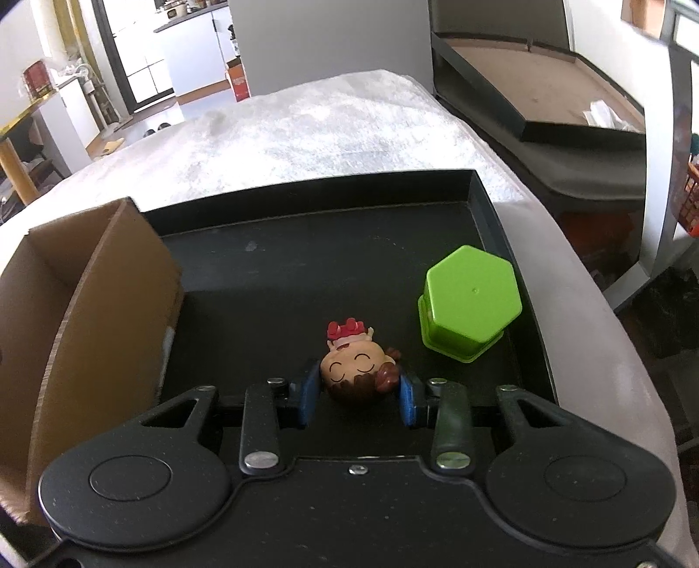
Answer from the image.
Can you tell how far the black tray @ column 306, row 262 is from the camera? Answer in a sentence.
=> The camera sees the black tray @ column 306, row 262 at a depth of 23.3 cm.
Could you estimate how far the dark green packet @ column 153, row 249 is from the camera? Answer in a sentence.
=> There isn't a dark green packet in this view.
